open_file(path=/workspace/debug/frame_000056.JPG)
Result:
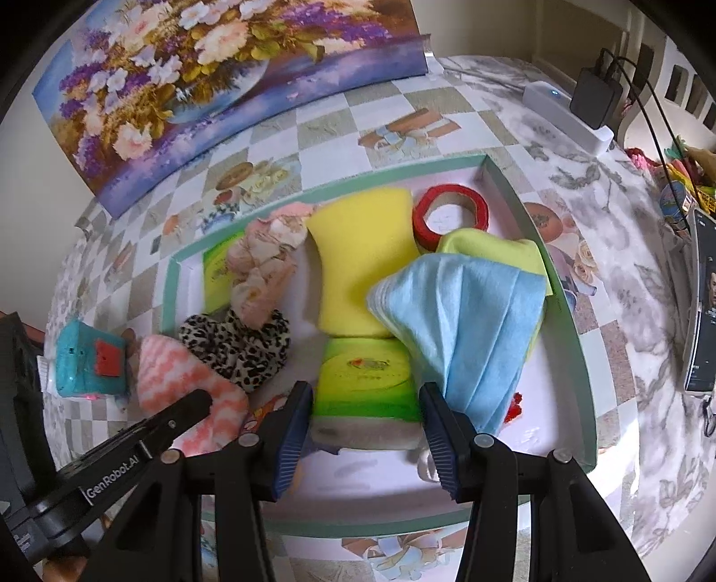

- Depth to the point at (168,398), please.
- 13.6cm.
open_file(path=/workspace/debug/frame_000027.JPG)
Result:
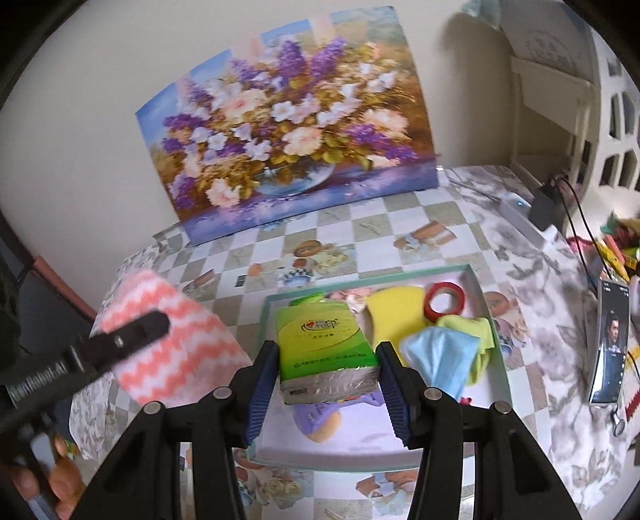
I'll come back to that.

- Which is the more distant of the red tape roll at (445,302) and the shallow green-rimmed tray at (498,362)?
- The red tape roll.
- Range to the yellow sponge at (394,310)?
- 27.8cm.
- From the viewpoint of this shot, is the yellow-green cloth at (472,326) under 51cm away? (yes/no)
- Yes.
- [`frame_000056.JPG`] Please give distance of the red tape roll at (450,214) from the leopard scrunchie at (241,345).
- 17.8cm.
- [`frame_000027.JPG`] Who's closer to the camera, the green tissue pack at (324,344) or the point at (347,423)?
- The green tissue pack at (324,344).
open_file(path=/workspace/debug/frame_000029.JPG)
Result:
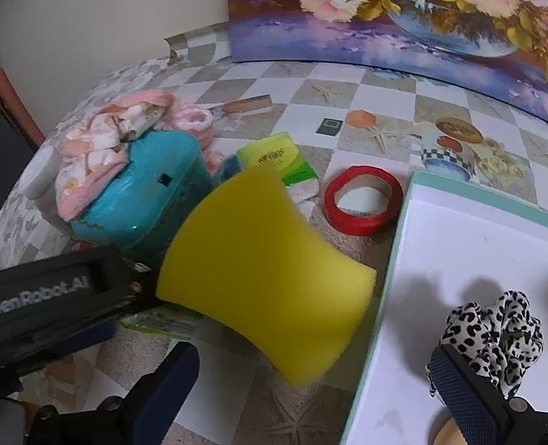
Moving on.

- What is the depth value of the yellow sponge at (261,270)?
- 11.3cm.
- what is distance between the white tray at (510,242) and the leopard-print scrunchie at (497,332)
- 8.8cm.
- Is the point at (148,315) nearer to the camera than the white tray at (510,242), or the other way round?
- The point at (148,315).
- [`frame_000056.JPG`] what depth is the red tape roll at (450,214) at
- 19.2cm.
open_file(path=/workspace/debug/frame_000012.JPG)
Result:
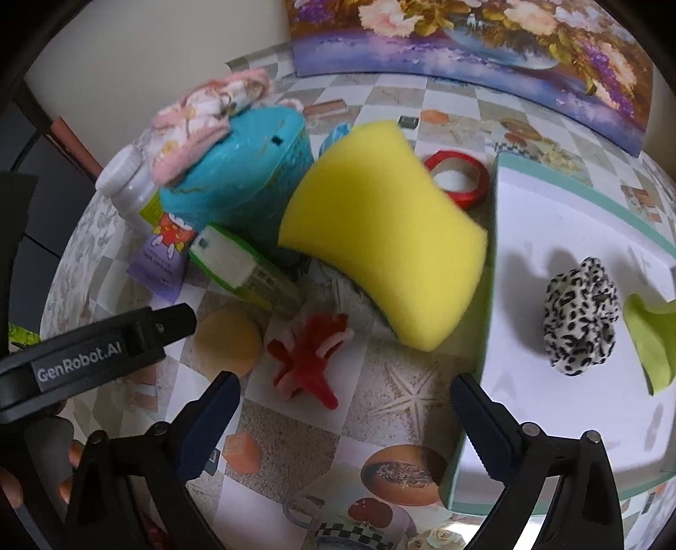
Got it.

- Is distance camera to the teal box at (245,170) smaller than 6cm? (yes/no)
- No.
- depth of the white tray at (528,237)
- 15.1cm.
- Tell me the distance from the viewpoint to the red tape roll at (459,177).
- 18.0cm.
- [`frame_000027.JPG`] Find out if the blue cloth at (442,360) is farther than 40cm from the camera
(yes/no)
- No.
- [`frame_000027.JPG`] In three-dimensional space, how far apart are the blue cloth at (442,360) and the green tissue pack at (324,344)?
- 13.8cm.
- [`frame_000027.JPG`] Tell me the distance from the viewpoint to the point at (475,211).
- 37.0cm.
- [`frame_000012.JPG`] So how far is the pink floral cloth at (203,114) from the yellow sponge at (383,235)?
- 11.0cm.
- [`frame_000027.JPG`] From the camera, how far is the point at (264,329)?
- 33.8cm.
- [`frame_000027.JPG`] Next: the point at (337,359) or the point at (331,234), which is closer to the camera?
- The point at (337,359).
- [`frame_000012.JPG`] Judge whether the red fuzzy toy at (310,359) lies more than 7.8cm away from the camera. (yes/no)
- Yes.
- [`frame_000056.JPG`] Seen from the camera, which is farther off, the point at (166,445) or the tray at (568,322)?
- The tray at (568,322).
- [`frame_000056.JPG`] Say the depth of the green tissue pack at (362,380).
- 12.0cm.
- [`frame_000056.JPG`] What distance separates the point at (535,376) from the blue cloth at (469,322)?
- 9.3cm.
